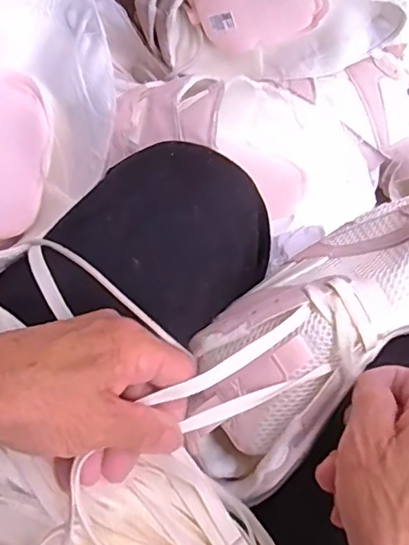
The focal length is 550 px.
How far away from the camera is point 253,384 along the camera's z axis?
324mm

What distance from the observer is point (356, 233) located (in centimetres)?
36.5

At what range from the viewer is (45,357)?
0.258 metres

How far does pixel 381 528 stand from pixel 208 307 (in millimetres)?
159

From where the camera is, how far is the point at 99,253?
1.092 feet

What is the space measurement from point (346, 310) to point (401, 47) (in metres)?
0.483

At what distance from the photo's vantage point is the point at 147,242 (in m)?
0.328

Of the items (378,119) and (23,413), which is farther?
(378,119)

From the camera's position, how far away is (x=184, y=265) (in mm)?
333

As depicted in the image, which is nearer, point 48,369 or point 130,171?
point 48,369

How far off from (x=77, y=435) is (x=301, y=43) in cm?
44.2

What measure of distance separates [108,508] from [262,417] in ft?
0.314

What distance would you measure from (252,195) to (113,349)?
0.145 metres

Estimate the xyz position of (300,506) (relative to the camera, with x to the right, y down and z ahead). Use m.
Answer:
(0.060, 0.142, 0.357)

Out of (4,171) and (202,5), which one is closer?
(4,171)

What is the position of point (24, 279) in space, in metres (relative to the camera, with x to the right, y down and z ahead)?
(-0.109, 0.003, 0.347)

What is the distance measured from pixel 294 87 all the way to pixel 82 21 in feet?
0.826

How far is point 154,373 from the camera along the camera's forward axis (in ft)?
0.941

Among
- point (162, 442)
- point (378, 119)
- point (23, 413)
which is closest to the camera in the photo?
point (23, 413)

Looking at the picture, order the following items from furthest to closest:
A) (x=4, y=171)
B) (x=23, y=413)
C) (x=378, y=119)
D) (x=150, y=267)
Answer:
(x=378, y=119) → (x=4, y=171) → (x=150, y=267) → (x=23, y=413)

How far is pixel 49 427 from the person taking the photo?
25.3cm

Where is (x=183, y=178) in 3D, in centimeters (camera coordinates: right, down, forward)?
(-1.3, -5.8, 33.4)

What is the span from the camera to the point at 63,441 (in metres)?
0.257
